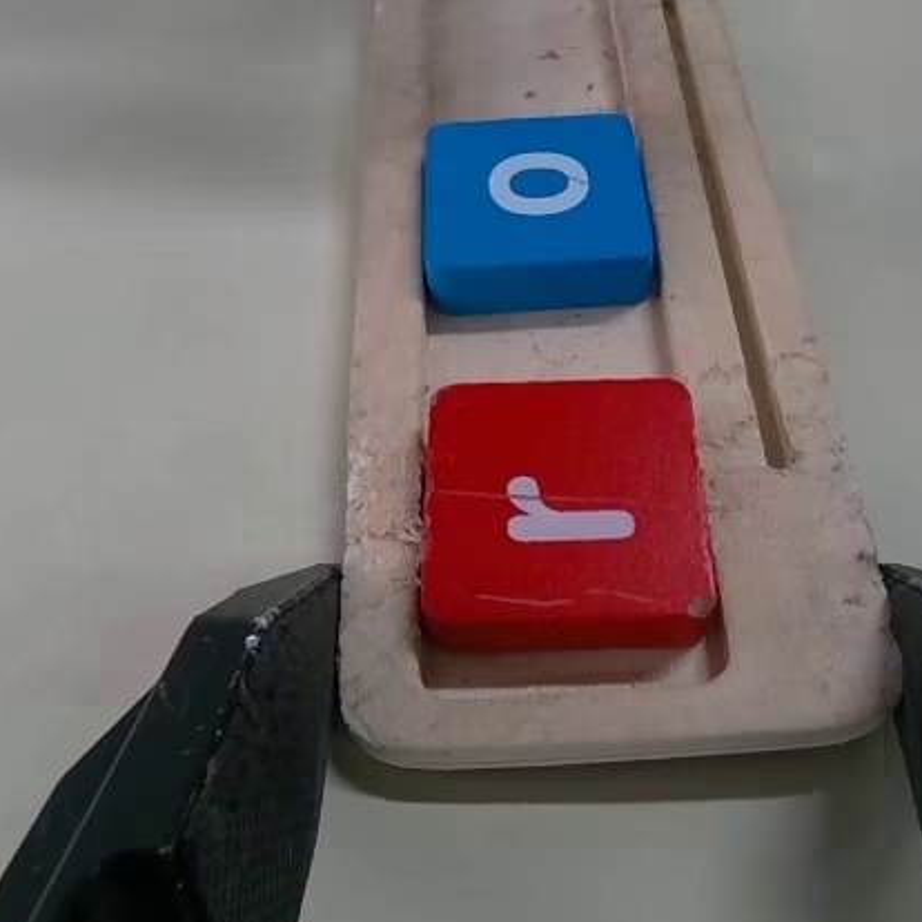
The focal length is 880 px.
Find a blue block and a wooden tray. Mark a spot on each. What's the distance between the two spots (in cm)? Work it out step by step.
Blue block: pixel (535, 203), depth ≈ 12.3 cm
Wooden tray: pixel (798, 662), depth ≈ 9.3 cm
Difference in the image plane ≈ 6.6 cm
Depth difference = 12.3 - 9.3 = 3.0 cm
Total distance = √(difference in the image plane² + depth difference²) = √(6.6² + 3.0²) = 7.2 cm
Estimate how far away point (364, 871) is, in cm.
8.4
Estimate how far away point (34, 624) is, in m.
0.09
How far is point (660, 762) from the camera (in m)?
0.09
